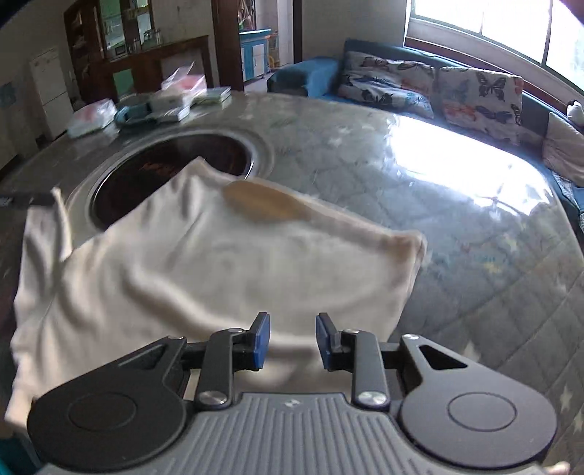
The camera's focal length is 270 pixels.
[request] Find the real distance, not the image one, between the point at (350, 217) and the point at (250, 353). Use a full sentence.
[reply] The vector from the point at (350, 217) to the point at (250, 353) has a length of 18.3 centimetres.
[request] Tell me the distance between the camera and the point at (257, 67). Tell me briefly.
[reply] The camera depth at the point at (257, 67) is 292.6 centimetres.
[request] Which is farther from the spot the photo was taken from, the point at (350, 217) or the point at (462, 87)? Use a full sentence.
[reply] Ranking the point at (350, 217) and the point at (462, 87) by depth, the farther comes out as the point at (462, 87).
